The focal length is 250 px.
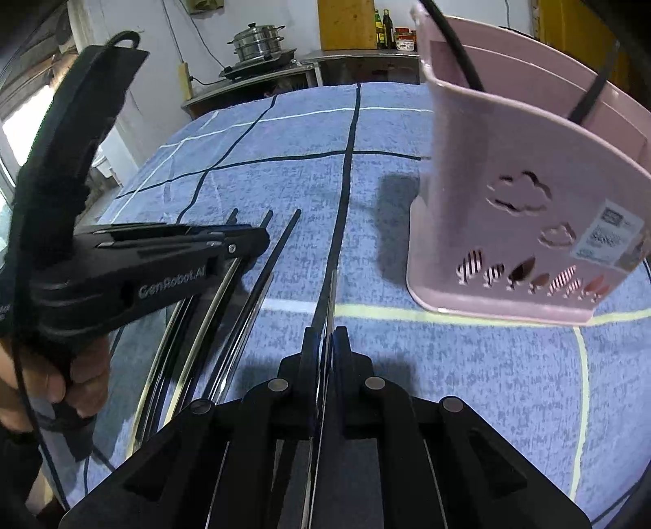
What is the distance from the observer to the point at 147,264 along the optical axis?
65 mm

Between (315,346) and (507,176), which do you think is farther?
(315,346)

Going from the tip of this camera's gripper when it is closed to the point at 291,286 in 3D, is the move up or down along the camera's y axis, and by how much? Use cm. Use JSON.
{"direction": "up", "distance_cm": 2.9}

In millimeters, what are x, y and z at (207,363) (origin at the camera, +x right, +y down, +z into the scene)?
(-68, 52, 129)

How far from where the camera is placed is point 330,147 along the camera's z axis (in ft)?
0.77

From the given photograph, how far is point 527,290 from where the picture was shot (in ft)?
0.32

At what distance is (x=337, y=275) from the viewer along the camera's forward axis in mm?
148

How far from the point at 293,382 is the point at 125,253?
0.07 m

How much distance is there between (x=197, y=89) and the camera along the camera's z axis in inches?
39.16

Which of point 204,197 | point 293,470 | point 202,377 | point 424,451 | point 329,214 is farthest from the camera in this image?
point 204,197

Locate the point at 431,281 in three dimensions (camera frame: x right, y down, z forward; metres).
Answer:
(0.054, 0.004, 0.118)

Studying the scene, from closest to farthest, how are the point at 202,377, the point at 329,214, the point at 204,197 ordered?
the point at 202,377, the point at 329,214, the point at 204,197

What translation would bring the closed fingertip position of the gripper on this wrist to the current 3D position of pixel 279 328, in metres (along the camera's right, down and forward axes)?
(-0.026, -0.007, 0.005)

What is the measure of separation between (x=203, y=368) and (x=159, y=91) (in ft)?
4.51

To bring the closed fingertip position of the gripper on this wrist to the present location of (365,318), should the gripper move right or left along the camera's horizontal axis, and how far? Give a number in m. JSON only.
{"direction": "right", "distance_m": 0.021}

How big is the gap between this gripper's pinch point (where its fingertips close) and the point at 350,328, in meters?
0.02

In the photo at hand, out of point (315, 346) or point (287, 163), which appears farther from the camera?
point (287, 163)

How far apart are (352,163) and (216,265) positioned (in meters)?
0.16

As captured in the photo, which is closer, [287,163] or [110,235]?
[110,235]

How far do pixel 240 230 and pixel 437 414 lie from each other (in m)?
0.14

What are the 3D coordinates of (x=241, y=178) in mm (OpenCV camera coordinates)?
(-85, -98, 234)

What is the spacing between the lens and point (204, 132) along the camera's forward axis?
0.38 m

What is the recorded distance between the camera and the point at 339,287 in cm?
14.3

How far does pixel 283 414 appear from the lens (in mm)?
68

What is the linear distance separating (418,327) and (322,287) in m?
0.06

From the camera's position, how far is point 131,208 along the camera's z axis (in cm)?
26.4

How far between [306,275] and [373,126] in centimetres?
21.4
